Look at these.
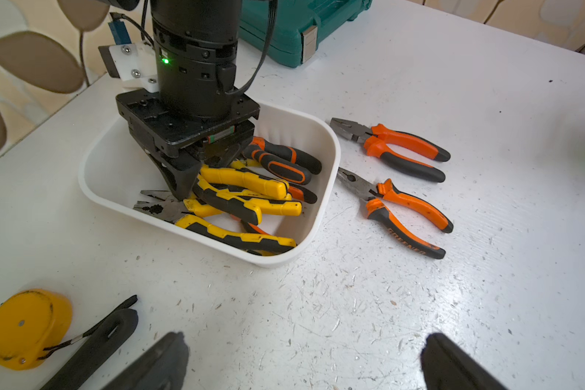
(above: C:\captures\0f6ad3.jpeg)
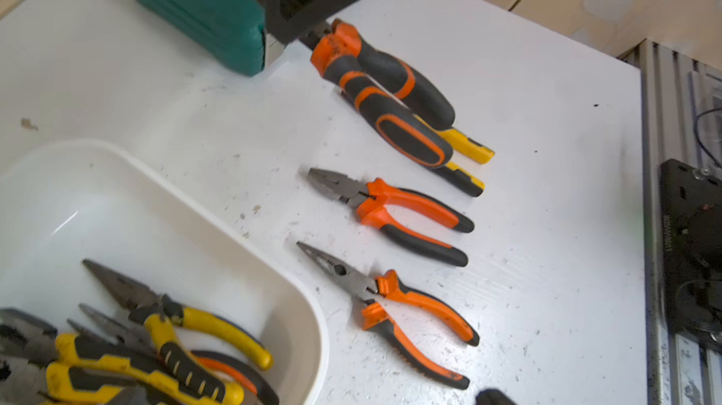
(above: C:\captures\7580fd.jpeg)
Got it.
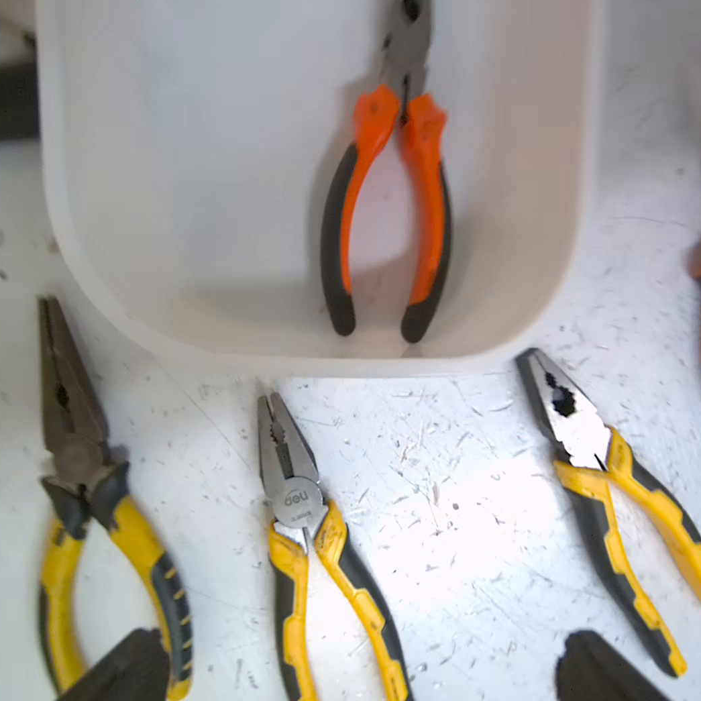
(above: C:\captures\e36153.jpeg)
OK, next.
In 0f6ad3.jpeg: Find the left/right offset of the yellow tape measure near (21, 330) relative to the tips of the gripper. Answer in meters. Left: 0.251 meters.
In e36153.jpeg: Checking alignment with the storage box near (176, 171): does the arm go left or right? Left.
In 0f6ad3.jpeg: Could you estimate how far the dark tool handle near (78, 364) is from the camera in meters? About 0.214 meters.
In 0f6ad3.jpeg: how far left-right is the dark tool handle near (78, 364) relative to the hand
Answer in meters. Left: 0.198 meters.
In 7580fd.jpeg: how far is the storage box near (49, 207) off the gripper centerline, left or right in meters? Left: 0.208 meters.
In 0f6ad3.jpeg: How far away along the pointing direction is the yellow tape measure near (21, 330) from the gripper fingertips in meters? About 0.085 meters.
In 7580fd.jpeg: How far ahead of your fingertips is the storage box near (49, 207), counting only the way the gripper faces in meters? About 0.179 meters.
